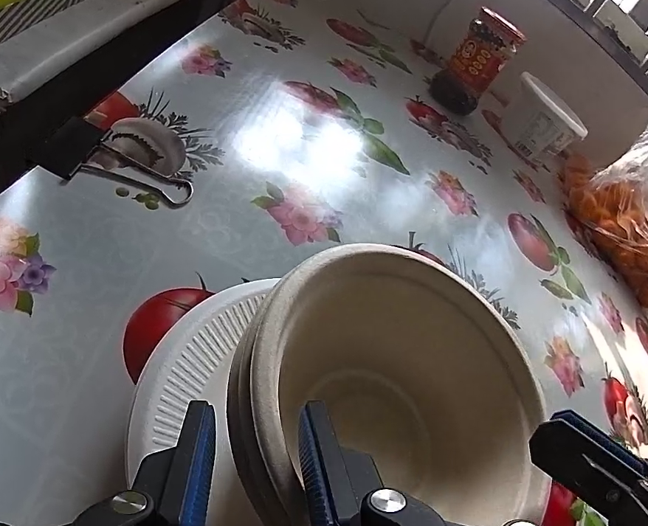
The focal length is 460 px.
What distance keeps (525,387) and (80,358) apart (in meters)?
0.193

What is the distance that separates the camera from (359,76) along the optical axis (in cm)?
46.5

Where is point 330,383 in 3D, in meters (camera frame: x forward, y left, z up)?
(0.183, -0.003, -0.049)

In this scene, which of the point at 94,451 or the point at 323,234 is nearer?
the point at 94,451

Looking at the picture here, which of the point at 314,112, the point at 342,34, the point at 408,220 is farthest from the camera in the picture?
the point at 342,34

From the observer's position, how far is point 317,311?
0.165m

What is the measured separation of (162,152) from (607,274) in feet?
1.737

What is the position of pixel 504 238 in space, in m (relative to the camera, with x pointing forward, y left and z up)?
(0.398, -0.168, 0.025)

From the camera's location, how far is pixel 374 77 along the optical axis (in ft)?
1.585

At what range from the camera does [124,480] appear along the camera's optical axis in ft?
0.493

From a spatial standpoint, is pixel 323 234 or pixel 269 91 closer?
pixel 323 234

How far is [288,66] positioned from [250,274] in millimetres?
253

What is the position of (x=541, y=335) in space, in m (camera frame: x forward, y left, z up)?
(0.339, -0.180, -0.055)

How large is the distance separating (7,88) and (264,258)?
22.1 centimetres

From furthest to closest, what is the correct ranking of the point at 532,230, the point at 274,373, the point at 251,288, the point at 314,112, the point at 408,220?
the point at 532,230 → the point at 314,112 → the point at 408,220 → the point at 251,288 → the point at 274,373

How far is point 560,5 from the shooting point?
553 mm

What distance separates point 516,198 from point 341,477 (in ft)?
1.487

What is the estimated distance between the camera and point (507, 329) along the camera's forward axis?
189mm

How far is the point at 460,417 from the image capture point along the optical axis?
186 millimetres

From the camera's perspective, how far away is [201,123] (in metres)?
0.298

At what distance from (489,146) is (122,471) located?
1.706 ft

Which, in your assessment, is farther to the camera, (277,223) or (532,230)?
(532,230)

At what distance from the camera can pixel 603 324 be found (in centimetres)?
41.7
